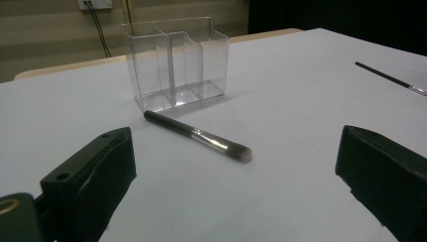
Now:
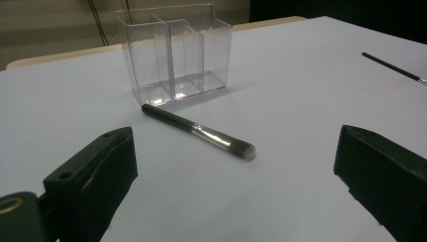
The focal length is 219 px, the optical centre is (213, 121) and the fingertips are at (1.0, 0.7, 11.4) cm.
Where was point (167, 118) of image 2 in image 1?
[168, 124]
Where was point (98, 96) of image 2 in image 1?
[102, 103]
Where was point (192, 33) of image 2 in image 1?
[192, 45]
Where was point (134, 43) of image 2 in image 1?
[137, 54]
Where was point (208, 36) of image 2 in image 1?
[207, 47]
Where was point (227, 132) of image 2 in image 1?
[225, 136]
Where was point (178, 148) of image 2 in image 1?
[178, 151]
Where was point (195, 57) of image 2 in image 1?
[195, 67]
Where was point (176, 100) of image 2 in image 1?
[177, 107]
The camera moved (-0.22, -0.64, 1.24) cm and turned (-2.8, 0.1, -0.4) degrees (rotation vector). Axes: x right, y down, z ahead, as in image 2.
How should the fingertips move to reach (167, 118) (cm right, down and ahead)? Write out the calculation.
In image 1: (168, 124)
Lens distortion: small
Corrected for the turn = (168, 124) rotated by (2.8, -0.1, 0.4) degrees = (168, 113)
Disparity in y = 113 - 118 = -5 px, too small to triangulate
Depth by eye ≈ 24.9 cm
Right of the camera = (x - centre x) * depth / focal length = (167 - 213) * 24.9 / 219 = -5.2 cm
Down from the camera = (y - centre y) * depth / focal length = (118 - 121) * 24.9 / 219 = -0.3 cm
Offset = (right, down, depth) - fingertips = (-5.2, -0.3, 24.9) - (1.0, 0.7, 11.4) = (-6.2, -1.0, 13.5) cm
Between the fingers? no
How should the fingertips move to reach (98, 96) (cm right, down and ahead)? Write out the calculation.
In image 1: (102, 103)
Lens distortion: small
Corrected for the turn = (102, 103) rotated by (2.8, -0.1, 0.4) degrees = (101, 91)
Disparity in y = 91 - 96 = -5 px, too small to triangulate
Depth by eye ≈ 29.2 cm
Right of the camera ≈ -15.5 cm
Down from the camera ≈ -3.3 cm
Offset = (right, down, depth) - fingertips = (-15.5, -3.3, 29.2) - (1.0, 0.7, 11.4) = (-16.5, -4.0, 17.8) cm
Between the fingers? no
